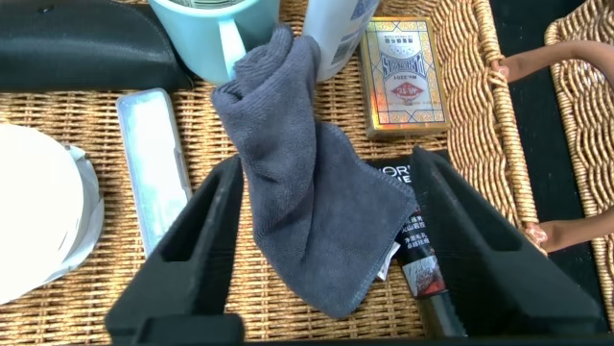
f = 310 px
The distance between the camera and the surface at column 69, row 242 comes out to 17.5cm.
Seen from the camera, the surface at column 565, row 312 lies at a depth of 6.4cm.
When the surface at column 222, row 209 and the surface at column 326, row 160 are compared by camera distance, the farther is the surface at column 326, row 160.
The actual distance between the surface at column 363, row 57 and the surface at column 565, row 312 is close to 21.4cm.
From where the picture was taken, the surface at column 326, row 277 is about 19.2cm away.
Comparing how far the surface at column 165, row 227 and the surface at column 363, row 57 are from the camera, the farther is the surface at column 363, row 57.
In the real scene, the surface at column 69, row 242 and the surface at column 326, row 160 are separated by 16.1cm, point to point.
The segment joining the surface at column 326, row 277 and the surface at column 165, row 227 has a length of 10.8cm.
